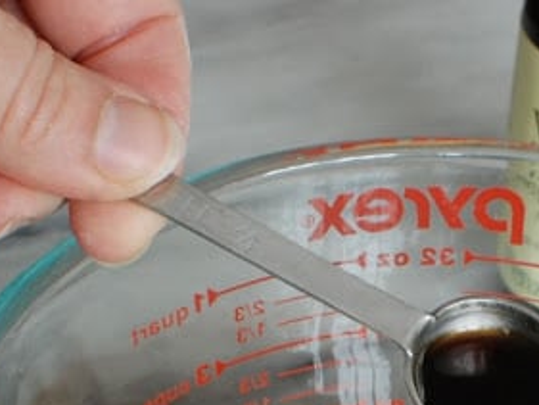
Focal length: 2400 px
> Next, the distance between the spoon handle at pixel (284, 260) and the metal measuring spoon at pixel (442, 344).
3.4 cm
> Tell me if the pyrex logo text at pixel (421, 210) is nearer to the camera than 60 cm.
yep
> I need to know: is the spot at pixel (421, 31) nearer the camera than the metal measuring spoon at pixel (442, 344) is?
nope
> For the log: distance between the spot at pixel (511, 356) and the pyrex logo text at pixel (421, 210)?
4.1 cm
